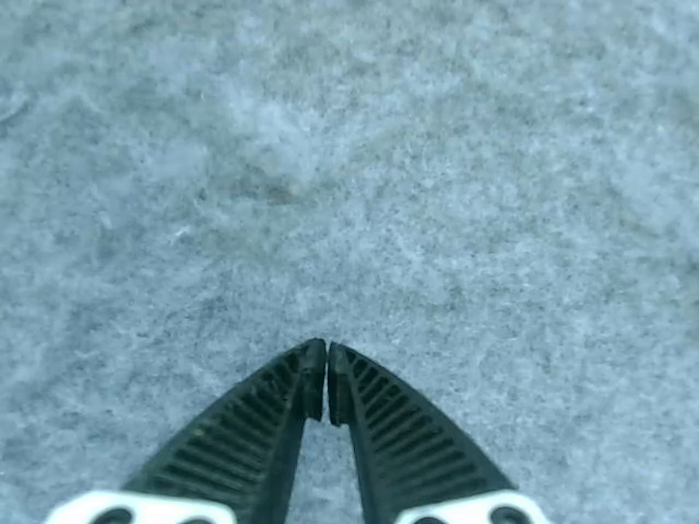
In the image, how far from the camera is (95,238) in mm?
142

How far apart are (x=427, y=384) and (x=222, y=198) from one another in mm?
79

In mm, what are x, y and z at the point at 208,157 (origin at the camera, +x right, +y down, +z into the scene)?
(-45, -31, 145)

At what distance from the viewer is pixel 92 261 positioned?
0.141 meters

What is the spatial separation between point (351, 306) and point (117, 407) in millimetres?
69

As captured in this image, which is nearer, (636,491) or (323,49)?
(636,491)

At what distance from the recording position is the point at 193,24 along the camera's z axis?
0.151 meters

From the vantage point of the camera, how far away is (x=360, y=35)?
14.9 centimetres

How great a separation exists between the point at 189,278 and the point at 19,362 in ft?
0.171

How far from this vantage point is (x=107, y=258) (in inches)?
5.55

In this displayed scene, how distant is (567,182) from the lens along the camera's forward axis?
14.1 cm

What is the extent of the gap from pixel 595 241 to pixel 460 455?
0.081 m

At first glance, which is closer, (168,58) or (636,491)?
(636,491)

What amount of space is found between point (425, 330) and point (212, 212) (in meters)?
0.070

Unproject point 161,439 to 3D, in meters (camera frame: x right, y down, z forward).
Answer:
(-0.054, 0.048, 0.134)

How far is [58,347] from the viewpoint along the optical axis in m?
0.137

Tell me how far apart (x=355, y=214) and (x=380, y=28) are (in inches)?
2.29

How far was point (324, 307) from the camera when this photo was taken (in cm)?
13.7

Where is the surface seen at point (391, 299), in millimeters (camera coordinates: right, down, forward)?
(8, 10, 138)

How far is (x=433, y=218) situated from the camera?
0.462 ft
